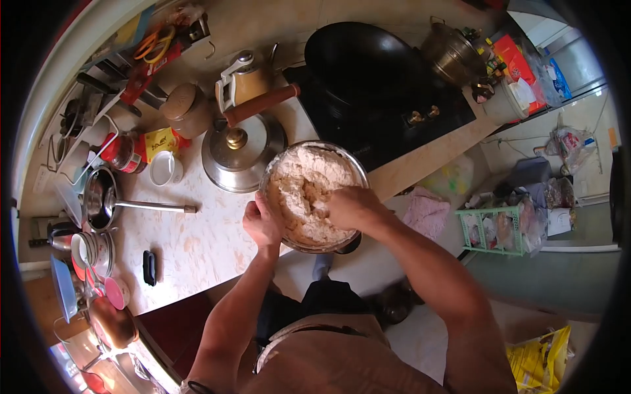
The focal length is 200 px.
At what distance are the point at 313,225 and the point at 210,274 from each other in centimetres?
32.6

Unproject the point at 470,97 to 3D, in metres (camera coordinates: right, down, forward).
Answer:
(0.591, -0.388, 0.556)

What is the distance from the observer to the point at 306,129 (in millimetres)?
542

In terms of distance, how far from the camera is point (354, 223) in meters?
0.31

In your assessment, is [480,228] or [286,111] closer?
[286,111]

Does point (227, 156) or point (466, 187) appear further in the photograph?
point (466, 187)

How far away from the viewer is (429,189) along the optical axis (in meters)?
1.24

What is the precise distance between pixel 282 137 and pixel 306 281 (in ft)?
3.14

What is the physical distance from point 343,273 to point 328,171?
36.32 inches

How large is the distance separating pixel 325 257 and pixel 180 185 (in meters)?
0.91

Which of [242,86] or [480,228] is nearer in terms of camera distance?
[242,86]

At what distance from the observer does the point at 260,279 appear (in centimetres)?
33.1

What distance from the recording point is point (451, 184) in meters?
0.96

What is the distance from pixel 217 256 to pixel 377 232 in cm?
42.1

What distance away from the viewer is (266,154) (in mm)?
454

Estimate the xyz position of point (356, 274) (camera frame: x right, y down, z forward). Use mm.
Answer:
(225, 477, 1166)

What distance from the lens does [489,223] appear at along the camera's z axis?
2.750 feet

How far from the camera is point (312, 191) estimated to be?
1.483 feet

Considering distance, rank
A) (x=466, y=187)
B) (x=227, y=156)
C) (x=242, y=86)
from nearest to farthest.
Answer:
(x=242, y=86) → (x=227, y=156) → (x=466, y=187)

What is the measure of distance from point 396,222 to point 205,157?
46.6cm

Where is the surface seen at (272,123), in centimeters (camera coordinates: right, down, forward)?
(-13.2, -20.4, 52.7)

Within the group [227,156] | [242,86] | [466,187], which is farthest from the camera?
[466,187]

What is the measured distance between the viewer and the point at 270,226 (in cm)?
37.6
